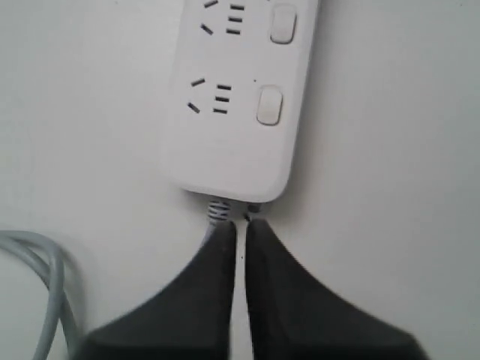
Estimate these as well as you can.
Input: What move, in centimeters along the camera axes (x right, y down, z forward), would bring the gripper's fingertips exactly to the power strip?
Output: (0.0, -8.5, 6.9)
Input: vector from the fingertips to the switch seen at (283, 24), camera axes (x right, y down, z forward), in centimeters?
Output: (2.1, -10.2, 6.8)
